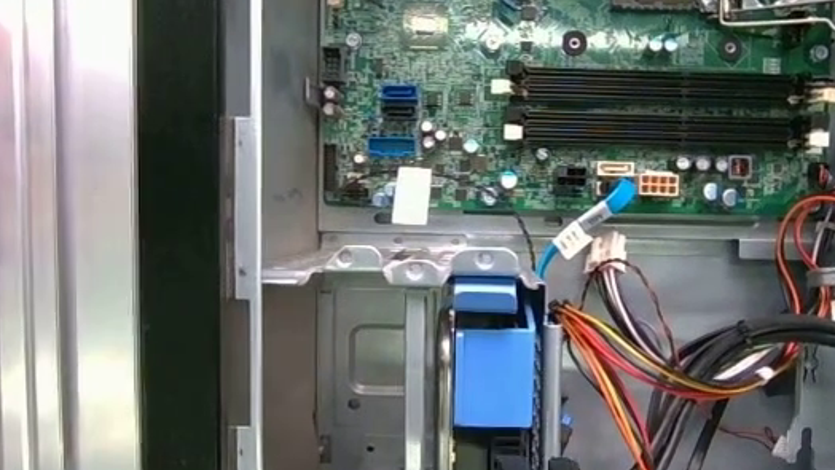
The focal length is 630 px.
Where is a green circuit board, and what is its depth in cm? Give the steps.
Location: (423, 19)
Endpoints: (324, 28), (829, 38)
Apparent span = √((829 - 324)² + (38 - 28)²) = 505 px
Physical span ≈ 24.4 cm
Depth = focal length × physical span / apparent span = 630 × 24.4 / 505 = 30.4 cm
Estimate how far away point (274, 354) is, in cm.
24.6
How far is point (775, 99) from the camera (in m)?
0.299
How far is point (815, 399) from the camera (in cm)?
27.1
